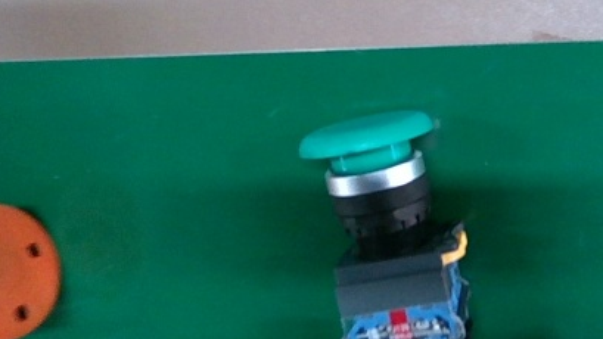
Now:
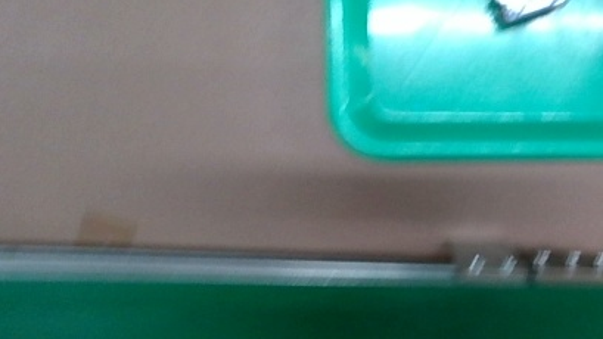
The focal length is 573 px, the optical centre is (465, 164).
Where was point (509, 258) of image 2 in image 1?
out of view
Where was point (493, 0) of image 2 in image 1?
out of view
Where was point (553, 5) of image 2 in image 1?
out of view
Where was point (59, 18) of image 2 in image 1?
out of view
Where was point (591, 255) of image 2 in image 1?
out of view
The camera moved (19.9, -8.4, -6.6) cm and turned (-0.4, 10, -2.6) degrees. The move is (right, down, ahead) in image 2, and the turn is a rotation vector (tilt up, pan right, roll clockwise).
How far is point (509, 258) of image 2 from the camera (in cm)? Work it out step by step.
Same point in image 1: out of view, so can't triangulate
Estimated depth ≈ 29.0 cm
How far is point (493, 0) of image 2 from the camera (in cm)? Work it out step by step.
Same point in image 1: out of view, so can't triangulate
Estimated depth ≈ 30.1 cm
